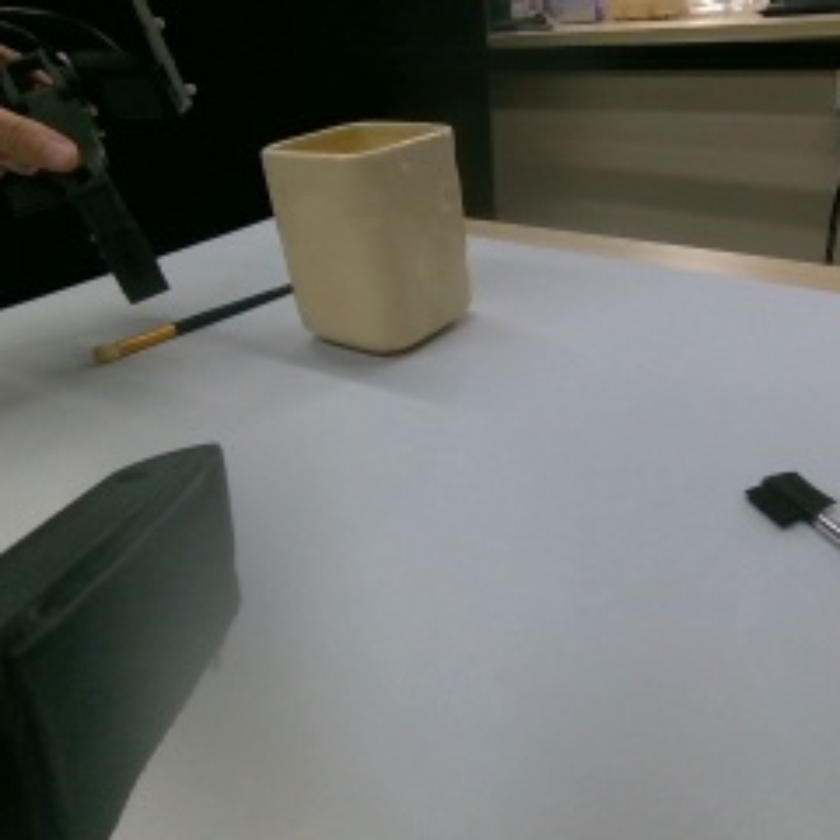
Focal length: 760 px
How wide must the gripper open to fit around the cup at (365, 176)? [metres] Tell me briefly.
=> Best guess: 0.097 m.
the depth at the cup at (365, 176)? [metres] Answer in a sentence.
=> It's 0.369 m away.
